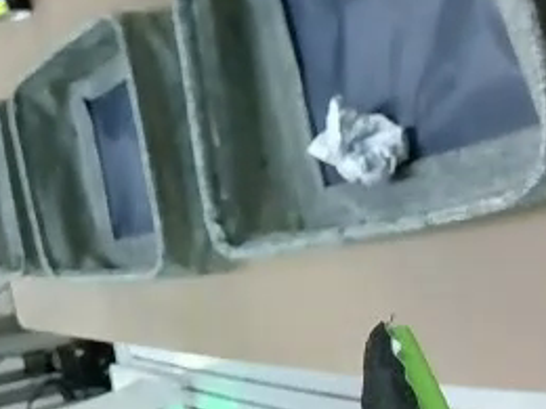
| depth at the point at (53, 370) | 2.733m |
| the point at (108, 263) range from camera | 0.821m |
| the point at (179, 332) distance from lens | 0.745m |
